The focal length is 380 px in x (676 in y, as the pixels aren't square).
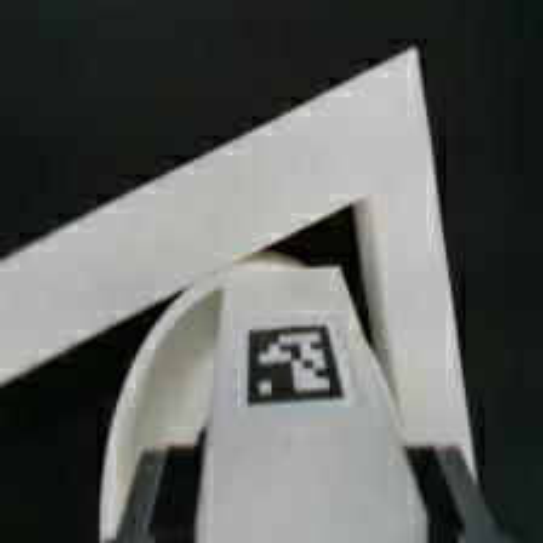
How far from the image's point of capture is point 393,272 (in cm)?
11.9

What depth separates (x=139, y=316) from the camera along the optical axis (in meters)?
0.149

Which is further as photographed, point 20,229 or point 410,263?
point 20,229

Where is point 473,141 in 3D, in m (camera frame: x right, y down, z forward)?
(0.074, -0.026, 0.144)

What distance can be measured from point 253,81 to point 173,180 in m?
0.042

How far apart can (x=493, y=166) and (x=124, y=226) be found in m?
0.131

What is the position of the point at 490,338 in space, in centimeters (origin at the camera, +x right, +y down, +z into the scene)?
(8.3, 1.5, 14.9)

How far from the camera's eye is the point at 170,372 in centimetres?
14.2

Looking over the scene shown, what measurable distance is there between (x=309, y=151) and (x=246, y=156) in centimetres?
1.9

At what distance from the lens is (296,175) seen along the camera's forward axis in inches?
4.59

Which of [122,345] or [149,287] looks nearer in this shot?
[149,287]

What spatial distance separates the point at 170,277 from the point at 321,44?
0.072 m

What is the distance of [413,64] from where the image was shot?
0.114 metres

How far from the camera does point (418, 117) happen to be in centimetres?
11.5

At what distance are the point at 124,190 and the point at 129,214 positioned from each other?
0.104 ft

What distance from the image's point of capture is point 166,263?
11.9 cm

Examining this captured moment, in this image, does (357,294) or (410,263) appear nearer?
(410,263)

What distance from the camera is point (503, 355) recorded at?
149 mm

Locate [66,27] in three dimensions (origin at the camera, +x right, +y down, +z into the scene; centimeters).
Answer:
(-7.7, -5.0, 14.2)

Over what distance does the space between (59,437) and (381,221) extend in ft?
0.433

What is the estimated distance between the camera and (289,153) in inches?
4.57
